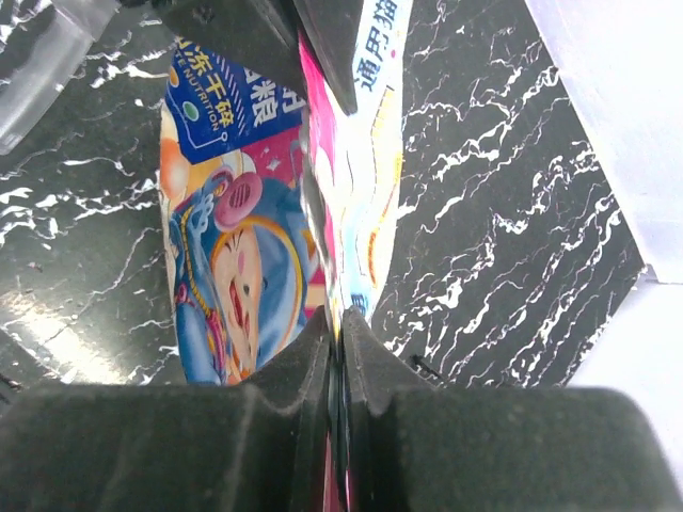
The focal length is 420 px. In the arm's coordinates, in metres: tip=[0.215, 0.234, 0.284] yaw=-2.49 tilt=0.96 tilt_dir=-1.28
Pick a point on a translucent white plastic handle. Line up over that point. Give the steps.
Translucent white plastic handle: at (36, 84)
Going straight down, the gripper lands at: (210, 282)
Gap right in the image: about -0.131 m
Gap up in the image: about 0.149 m
Image right, in the arm's axes = (cos(yaw), sin(yaw)) = (cos(-2.49), sin(-2.49)) = (-0.795, -0.606)
Image up, in the arm's axes = (-sin(yaw), cos(yaw)) = (0.606, -0.795)
Move = gap right * image right + gap up * image up = -0.131 * (-0.795, -0.606) + 0.149 * (0.606, -0.795) = (0.194, -0.039) m
Target = tip + move = (0.215, 0.234) + (0.194, -0.039) = (0.409, 0.195) m
Distance to move = sqrt(0.194^2 + (-0.039)^2) = 0.198 m
Lined up before moving (within 0.02 m)? 0.198 >= 0.02, so no
